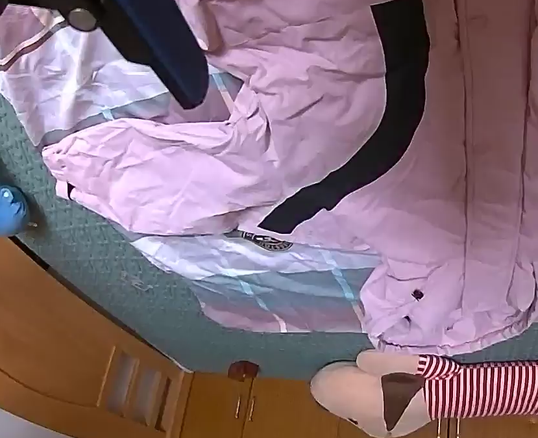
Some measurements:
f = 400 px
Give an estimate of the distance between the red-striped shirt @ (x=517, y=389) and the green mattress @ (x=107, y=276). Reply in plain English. A straight line from the red-striped shirt @ (x=517, y=389) to the green mattress @ (x=107, y=276) would be 116.6 cm long.
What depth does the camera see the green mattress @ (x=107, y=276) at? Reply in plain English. From the lens, the green mattress @ (x=107, y=276) is about 105.1 cm away.
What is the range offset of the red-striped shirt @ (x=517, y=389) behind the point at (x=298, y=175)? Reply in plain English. Behind the point at (x=298, y=175), at a greater camera distance, sits the red-striped shirt @ (x=517, y=389), by 40.2 cm.
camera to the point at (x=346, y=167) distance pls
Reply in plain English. The depth of the point at (x=346, y=167) is 44.0 cm.
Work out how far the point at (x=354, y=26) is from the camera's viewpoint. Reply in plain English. The distance from the camera to the point at (x=354, y=26) is 30.0 cm.
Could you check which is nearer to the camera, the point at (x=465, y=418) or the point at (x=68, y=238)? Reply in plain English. Between the point at (x=465, y=418) and the point at (x=68, y=238), the one more in the foreground is the point at (x=68, y=238).
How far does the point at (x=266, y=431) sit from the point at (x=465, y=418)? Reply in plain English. The Euclidean distance from the point at (x=465, y=418) to the point at (x=266, y=431) measures 76.2 cm.
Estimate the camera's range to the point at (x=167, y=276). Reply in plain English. In this image, the depth of the point at (x=167, y=276) is roughly 94.5 cm.
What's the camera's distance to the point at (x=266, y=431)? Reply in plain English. The point at (x=266, y=431) has a depth from the camera of 143.1 cm.
